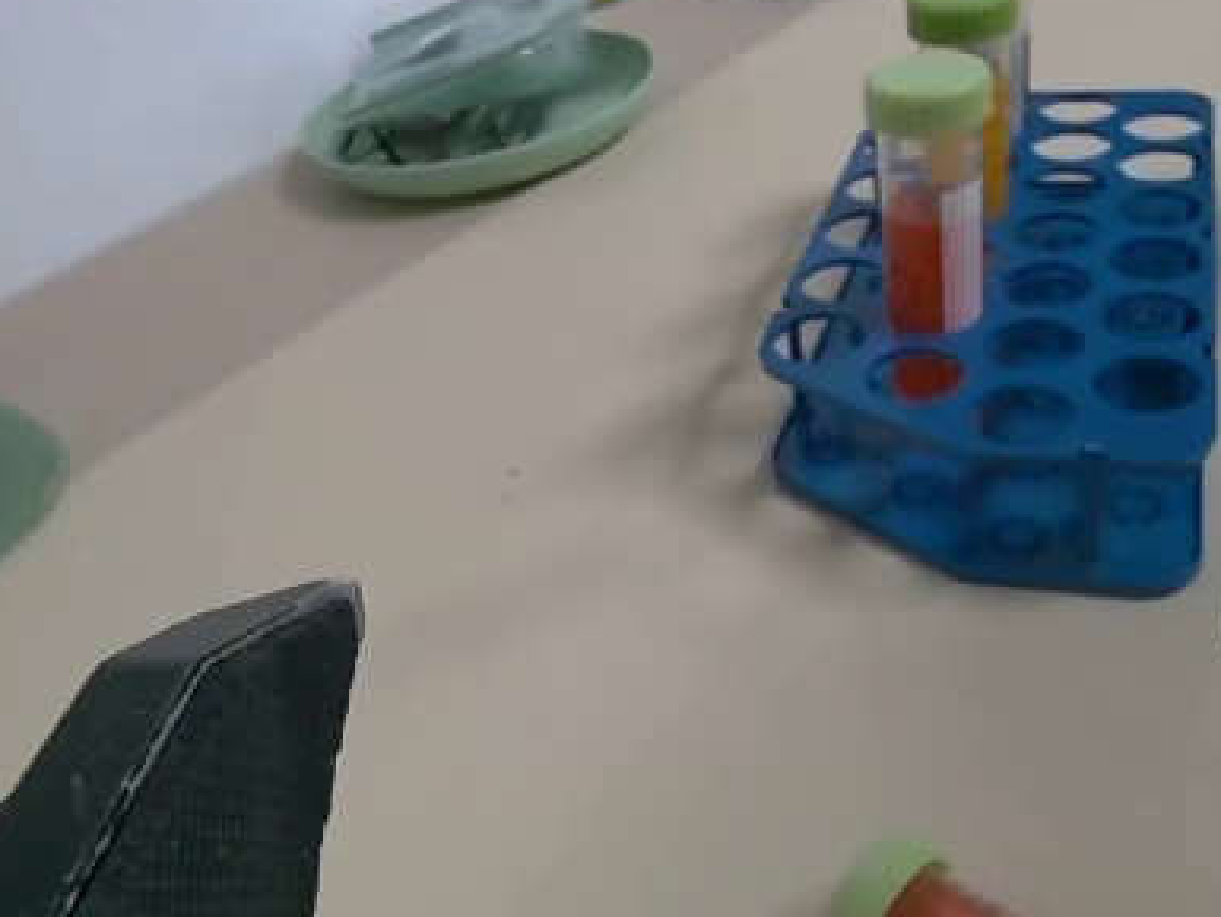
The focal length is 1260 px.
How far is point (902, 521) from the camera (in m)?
0.364
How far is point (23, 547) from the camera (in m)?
0.440
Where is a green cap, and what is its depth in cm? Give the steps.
Position in the image: (921, 96)
Endpoints: (867, 95), (991, 95)
Size in the image = 991 - 867 = 124 px
Real size ≈ 3.3 cm
Distance = focal length * real size / size in the image = 1260 * 3.3 / 124 = 33.5 cm
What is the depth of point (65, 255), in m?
0.635
